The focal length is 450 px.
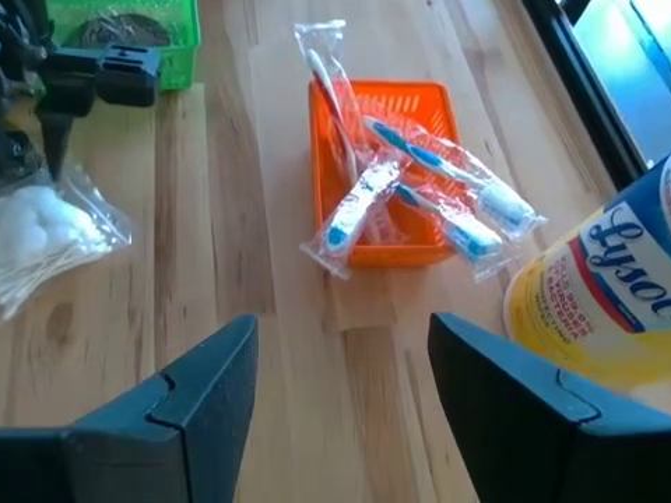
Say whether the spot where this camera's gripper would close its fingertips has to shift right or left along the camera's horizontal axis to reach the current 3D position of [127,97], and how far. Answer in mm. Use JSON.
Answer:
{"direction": "left", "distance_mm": 128}

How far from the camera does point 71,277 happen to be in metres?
0.32

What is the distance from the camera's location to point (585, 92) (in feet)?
1.49

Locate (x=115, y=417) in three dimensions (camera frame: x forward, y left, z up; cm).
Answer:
(5.7, 2.9, -2.2)

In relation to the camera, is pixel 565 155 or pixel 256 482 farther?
pixel 565 155

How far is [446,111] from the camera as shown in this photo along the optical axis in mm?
364

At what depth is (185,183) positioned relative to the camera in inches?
14.35

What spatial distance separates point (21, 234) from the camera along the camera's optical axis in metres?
0.31

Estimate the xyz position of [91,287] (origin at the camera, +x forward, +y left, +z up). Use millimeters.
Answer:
(317, 178, -26)

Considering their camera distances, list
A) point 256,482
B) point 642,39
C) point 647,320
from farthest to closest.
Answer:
point 642,39 > point 256,482 > point 647,320

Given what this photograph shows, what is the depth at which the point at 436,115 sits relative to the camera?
37.4cm

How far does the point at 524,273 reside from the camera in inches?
13.26

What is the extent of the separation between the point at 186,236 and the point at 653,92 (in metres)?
2.09

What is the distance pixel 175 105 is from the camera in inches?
15.63

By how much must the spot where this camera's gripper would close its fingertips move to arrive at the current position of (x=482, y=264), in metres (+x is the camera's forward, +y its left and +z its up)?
(0.173, -0.086, 0.010)

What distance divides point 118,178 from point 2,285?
0.12 m

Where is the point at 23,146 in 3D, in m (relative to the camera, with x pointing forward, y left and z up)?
(0.348, 0.254, 0.086)

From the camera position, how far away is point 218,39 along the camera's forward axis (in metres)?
0.44

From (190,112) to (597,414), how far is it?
0.40m

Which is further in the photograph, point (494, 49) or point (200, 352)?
point (494, 49)

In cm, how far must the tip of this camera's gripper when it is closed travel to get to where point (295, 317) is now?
22.5

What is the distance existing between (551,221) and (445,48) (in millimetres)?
214

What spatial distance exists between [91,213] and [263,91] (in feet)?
0.62

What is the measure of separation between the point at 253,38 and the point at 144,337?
0.31 metres

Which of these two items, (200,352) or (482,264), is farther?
(482,264)

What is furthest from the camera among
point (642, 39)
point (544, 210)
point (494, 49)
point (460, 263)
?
point (642, 39)

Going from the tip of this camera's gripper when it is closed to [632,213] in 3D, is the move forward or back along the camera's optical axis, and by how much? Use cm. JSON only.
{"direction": "forward", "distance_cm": 11.7}
